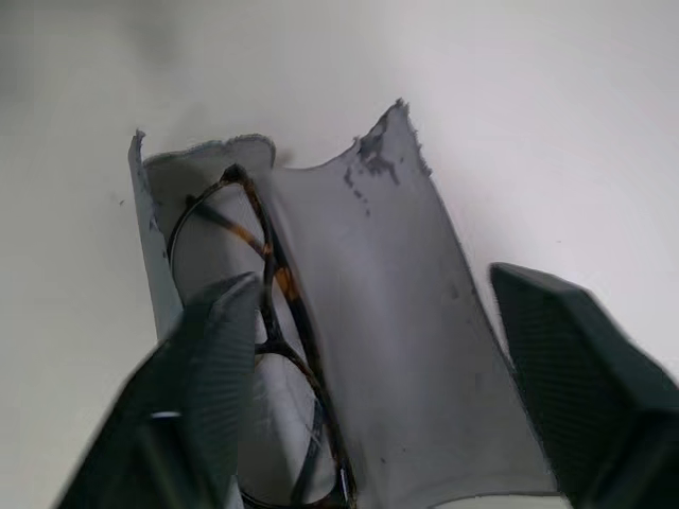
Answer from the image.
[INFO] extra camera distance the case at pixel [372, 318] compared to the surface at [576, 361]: 11.5 cm
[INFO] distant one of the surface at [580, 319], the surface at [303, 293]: the surface at [303, 293]
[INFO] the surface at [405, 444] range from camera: 16.4 cm
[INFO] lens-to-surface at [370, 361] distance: 17.6 cm
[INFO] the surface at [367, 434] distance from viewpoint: 16.4 cm
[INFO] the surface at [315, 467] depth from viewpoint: 15.6 cm
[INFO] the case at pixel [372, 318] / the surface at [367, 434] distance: 4.7 cm
